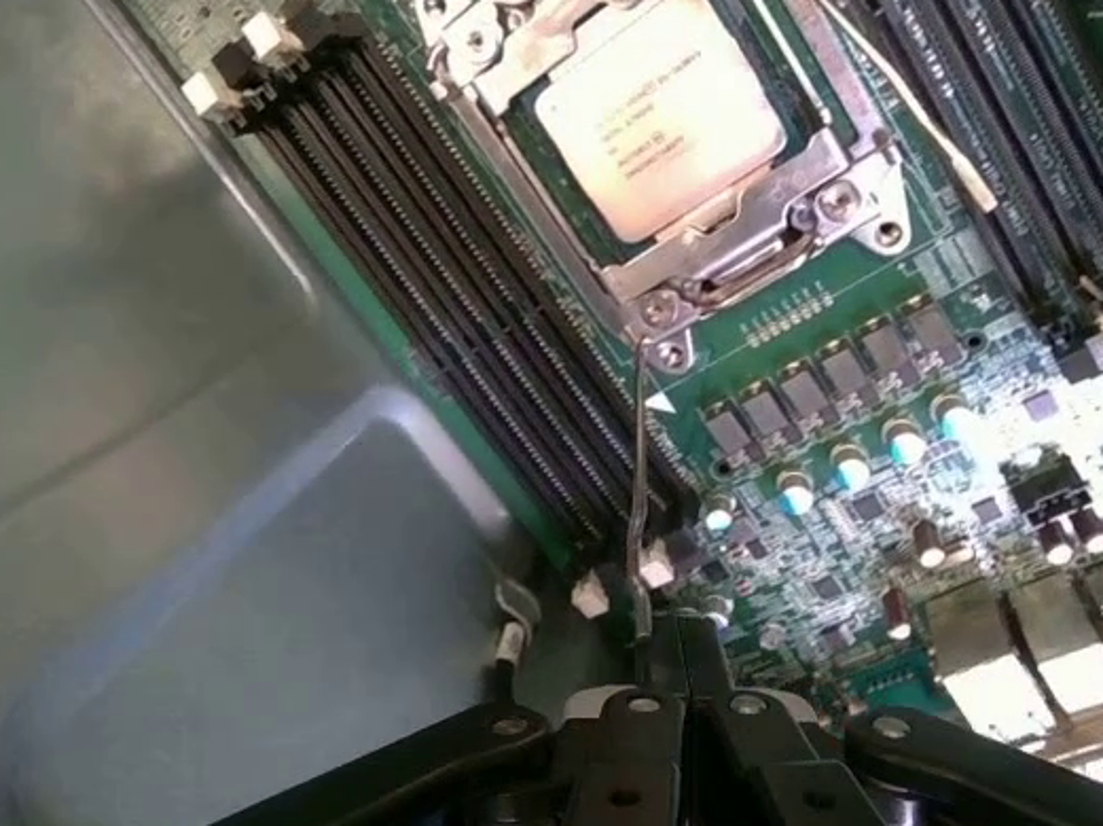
Relative to the camera, the cpu sits at a depth of 0.173 metres.
In camera coordinates, the metal-framed socket has a depth of 0.182 metres.
Width-wise, the cpu comes in at 0.043 metres.
